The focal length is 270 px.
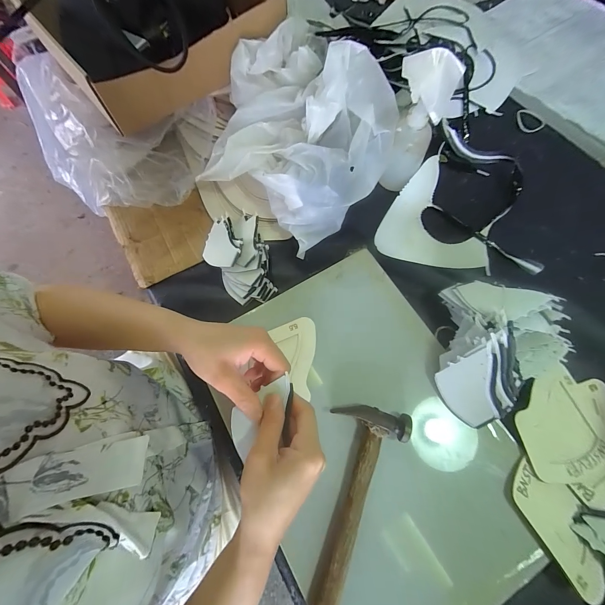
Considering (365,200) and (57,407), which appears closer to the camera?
(57,407)

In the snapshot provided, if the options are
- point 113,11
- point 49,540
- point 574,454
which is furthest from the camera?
point 113,11

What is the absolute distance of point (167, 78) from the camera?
416 mm

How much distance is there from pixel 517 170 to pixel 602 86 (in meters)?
0.274

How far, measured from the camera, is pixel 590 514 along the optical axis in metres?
0.289

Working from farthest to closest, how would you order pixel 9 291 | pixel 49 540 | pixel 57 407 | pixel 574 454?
pixel 574 454, pixel 9 291, pixel 57 407, pixel 49 540

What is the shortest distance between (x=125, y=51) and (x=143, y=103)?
0.085m

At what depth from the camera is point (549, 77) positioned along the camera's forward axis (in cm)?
51.9

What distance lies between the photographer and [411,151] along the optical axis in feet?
1.322

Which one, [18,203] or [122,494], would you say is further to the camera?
[18,203]

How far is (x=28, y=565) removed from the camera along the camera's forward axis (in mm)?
142

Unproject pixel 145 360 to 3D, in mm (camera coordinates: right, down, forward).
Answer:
(-251, 92, 436)

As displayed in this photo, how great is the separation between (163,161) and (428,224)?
1.565 ft

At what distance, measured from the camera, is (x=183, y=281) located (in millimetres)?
416

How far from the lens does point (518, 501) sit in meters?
0.294

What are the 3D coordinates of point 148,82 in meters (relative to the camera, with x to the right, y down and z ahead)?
(-0.240, -0.343, 0.425)

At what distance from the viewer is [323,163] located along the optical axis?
349 millimetres

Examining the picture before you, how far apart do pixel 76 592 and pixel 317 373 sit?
0.264 m

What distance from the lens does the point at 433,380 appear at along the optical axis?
34.9 centimetres

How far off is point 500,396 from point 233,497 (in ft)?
1.307

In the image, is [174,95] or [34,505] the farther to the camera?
[174,95]

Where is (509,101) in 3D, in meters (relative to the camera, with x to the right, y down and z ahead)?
(0.392, -0.382, 0.517)

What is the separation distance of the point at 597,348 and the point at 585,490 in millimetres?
190
